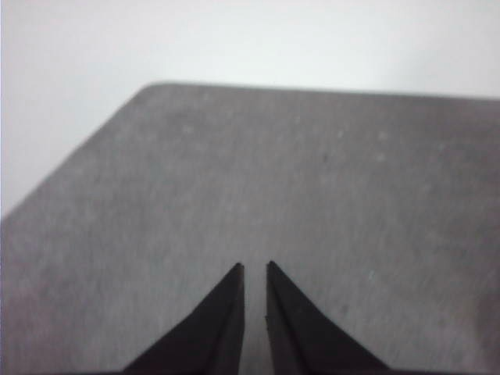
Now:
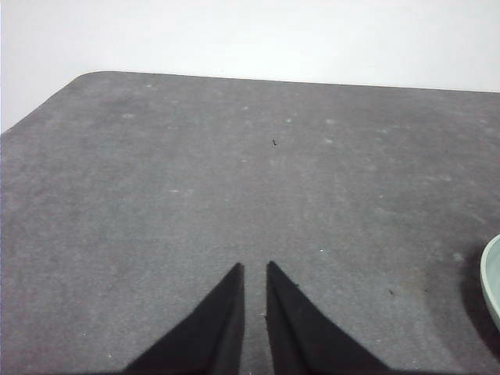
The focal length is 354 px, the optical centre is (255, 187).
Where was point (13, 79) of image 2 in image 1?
[85, 90]
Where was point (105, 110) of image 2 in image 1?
[166, 123]
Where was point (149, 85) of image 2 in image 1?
[206, 97]
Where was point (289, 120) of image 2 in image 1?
[341, 134]
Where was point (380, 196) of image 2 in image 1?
[434, 219]
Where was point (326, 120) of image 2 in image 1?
[379, 135]
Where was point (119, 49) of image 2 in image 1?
[180, 63]
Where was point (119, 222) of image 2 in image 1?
[181, 235]
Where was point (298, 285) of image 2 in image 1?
[346, 309]
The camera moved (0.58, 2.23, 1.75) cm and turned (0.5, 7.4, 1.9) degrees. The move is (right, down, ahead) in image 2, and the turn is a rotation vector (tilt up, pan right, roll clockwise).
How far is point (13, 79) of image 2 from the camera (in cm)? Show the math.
Match in image 1: (85, 90)
Lens distortion: small
Without the rotation = (85, 90) rotated by (-0.5, -7.4, -1.9) degrees = (22, 93)
Disparity in y = 93 - 79 = 14 px
Pixels from centre = 93 - 187 = -94 px
Depth = (focal length × move down - pixels from centre × move ahead) / disparity = (354 × 2.23 - (-94) × 1.75) / 14 = (789.42 - (-164.5)) / 14 = 953.92 / 14 = 68.1 cm
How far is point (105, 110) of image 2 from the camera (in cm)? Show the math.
Match in image 1: (166, 123)
Lens distortion: small
Without the rotation = (166, 123) rotated by (-0.5, -7.4, -1.9) degrees = (114, 127)
Disparity in y = 127 - 110 = 17 px
Pixels from centre = 127 - 187 = -60 px
Depth = (focal length × move down - pixels from centre × move ahead) / disparity = (354 × 2.23 - (-60) × 1.75) / 17 = (789.42 - (-105)) / 17 = 894.42 / 17 = 52.6 cm
